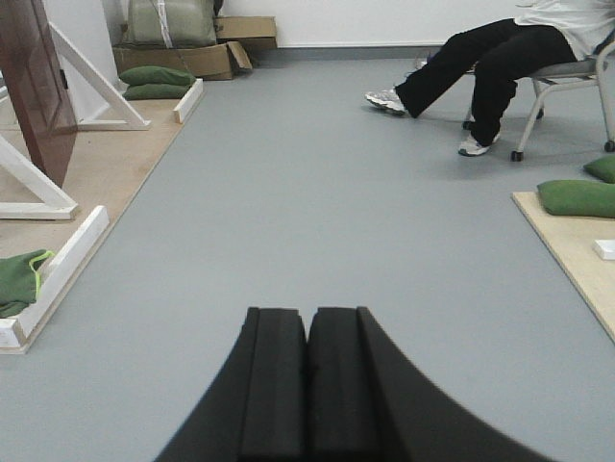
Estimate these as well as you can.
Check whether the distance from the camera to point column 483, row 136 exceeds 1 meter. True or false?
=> True
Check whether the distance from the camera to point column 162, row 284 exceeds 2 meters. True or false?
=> False
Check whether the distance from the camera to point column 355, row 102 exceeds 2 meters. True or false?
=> True
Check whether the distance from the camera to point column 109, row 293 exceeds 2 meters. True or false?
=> False
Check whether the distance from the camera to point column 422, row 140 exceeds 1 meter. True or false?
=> True
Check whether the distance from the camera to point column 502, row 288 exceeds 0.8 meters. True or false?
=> True
